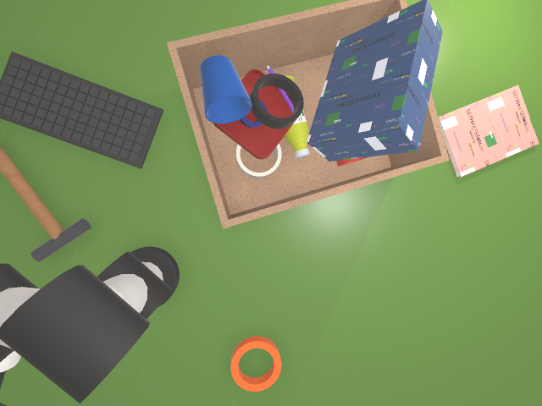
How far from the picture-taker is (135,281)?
0.452 meters

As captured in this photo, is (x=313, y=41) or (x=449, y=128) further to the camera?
(x=449, y=128)

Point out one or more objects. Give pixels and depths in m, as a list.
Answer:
- hammer (41,212): 0.574 m
- cup (221,86): 0.457 m

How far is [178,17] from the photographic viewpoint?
2.047ft

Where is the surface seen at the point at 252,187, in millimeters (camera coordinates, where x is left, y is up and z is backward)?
(39, 34, -640)

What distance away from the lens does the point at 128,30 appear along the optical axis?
61.3cm

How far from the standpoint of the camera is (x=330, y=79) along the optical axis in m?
0.502

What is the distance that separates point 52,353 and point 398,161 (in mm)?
642

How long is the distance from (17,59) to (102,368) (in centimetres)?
62.0

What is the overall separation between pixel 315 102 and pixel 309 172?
0.503 feet

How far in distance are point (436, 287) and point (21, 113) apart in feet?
3.112

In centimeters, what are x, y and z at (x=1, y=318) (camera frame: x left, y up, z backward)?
(31.1, -13.3, -34.4)

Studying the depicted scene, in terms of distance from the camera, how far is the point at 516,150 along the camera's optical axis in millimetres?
698

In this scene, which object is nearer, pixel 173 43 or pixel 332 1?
pixel 173 43

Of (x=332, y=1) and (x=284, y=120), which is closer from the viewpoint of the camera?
(x=284, y=120)

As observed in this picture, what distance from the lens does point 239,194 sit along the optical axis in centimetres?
63.6

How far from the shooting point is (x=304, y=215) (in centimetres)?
65.5

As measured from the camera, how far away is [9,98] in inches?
22.57
